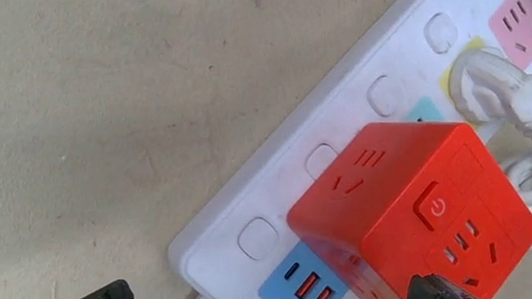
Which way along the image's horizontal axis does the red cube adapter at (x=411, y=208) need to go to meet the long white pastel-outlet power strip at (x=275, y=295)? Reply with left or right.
left
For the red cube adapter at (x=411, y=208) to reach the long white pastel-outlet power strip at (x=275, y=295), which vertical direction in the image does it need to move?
down
